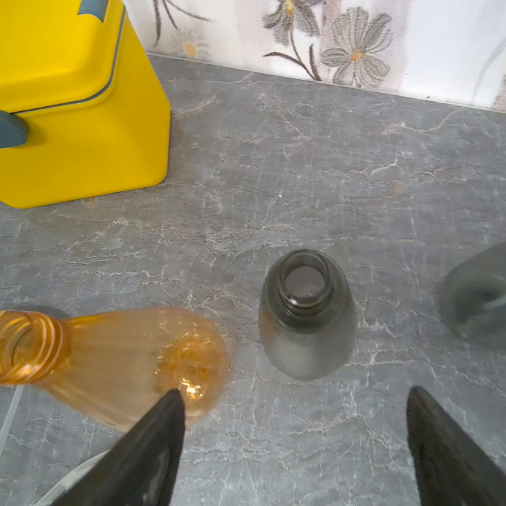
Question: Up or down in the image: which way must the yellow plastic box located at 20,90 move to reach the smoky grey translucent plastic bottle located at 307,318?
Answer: down

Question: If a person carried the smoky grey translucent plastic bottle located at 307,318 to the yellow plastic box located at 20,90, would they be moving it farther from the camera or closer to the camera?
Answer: farther

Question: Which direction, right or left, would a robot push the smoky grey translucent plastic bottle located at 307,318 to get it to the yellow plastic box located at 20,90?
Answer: left

